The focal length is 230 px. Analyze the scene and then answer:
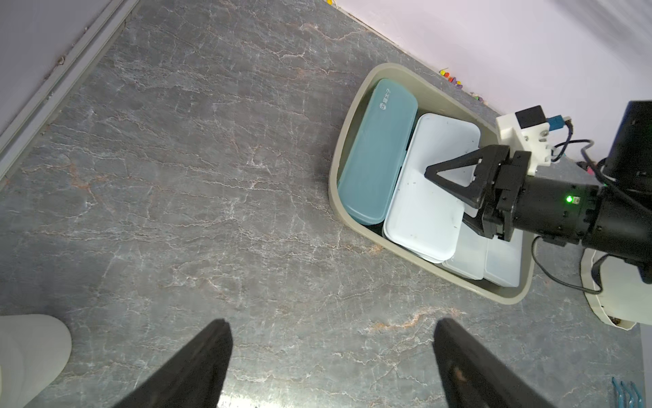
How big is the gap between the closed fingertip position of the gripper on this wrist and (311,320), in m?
0.223

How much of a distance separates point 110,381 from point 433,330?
1.294 ft

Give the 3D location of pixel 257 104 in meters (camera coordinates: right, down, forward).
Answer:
(-0.103, -0.132, 0.333)

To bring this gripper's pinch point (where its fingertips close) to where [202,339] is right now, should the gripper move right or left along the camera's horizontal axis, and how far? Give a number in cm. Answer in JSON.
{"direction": "left", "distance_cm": 4.6}

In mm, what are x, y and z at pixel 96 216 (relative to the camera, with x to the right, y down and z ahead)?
(-253, 15, 250)

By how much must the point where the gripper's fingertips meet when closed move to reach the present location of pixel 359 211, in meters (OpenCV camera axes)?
(0.041, -0.038, 0.200)

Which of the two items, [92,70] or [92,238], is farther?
[92,70]

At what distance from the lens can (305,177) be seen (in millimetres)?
333

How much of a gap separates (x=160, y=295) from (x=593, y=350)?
75.3 cm

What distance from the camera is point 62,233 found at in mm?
238

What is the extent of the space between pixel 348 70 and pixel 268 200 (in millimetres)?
257

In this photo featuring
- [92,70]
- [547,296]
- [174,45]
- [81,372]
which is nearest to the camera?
[81,372]

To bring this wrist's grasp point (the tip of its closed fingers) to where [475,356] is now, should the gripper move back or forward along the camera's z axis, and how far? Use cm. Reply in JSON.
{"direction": "back", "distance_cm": 2.0}

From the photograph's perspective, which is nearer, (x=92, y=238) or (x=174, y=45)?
(x=92, y=238)

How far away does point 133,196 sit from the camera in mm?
264

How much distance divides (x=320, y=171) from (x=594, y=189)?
0.289 meters

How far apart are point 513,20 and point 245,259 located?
1.824ft

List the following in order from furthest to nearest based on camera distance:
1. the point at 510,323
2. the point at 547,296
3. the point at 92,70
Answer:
the point at 547,296 → the point at 510,323 → the point at 92,70

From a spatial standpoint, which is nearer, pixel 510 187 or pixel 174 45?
pixel 510 187

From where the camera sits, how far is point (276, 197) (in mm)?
315

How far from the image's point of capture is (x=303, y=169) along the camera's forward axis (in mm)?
335

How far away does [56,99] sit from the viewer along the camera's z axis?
261 millimetres

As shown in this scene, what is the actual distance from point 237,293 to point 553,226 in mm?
344

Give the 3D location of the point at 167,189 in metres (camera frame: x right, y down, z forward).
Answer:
(-0.194, -0.013, 0.276)

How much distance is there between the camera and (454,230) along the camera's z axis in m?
0.297

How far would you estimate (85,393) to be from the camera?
220 mm

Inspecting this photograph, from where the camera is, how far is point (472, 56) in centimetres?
45.2
